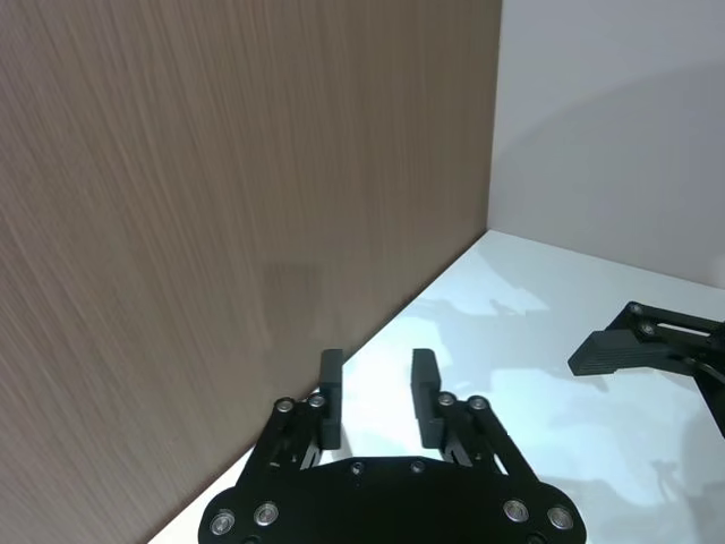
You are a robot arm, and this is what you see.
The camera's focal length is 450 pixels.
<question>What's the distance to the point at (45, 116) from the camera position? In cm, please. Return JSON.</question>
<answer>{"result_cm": 22.1}</answer>
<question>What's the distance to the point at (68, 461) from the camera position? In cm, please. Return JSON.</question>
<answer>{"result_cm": 28.7}</answer>
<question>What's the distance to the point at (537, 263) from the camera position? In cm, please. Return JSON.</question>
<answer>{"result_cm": 63.2}</answer>
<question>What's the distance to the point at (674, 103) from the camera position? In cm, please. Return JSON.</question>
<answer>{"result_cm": 47.5}</answer>
